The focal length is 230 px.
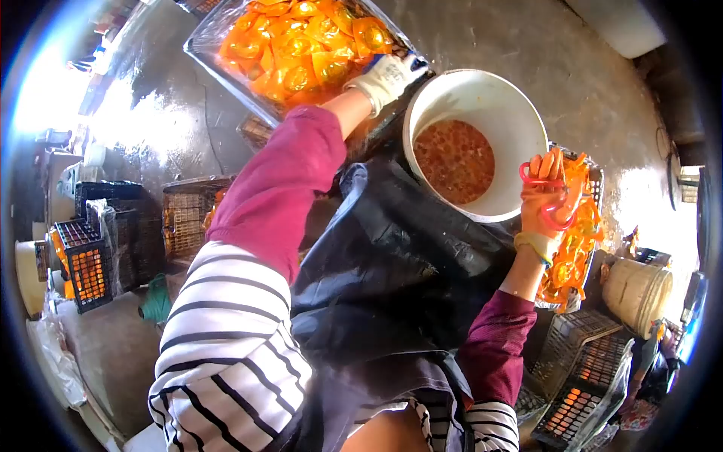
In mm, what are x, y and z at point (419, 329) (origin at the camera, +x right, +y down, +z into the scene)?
(105, 203, 387)

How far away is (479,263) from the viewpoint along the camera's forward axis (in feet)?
1.04

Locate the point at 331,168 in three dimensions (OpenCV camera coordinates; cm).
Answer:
(-3.8, -6.2, 27.2)

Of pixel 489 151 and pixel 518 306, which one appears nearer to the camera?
pixel 518 306

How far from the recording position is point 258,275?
0.496 ft

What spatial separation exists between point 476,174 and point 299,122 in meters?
0.58

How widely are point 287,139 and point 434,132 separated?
0.57 m

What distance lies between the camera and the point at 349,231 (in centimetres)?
35.6

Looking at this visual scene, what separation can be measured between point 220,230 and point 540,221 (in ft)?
1.27

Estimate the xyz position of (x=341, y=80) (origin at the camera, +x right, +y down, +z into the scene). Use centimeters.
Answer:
(-4.6, -29.2, 42.0)

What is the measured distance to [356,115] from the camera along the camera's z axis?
0.33 m

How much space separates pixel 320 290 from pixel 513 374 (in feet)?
1.08

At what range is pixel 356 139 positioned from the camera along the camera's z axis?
0.45 metres

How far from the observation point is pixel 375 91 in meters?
0.32

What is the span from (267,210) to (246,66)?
0.39 meters

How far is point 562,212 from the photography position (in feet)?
0.81

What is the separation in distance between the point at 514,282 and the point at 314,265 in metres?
0.32

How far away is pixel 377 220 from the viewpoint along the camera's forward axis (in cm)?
34.4

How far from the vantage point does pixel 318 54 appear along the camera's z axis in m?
0.37
